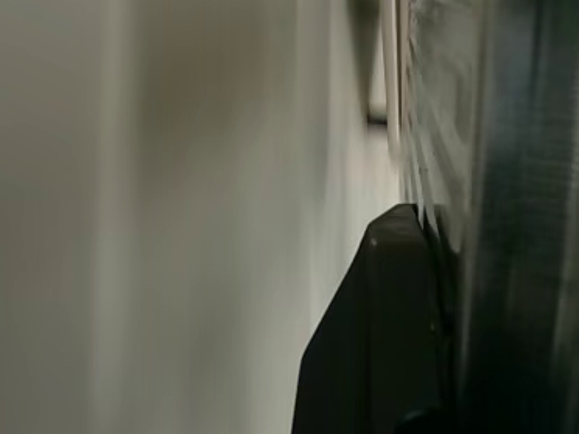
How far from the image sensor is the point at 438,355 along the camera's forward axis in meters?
0.061

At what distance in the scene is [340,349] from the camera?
66 mm

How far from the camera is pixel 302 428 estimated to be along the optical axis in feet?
0.205

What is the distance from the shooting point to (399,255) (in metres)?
0.072

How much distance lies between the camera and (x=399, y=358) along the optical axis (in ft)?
0.204
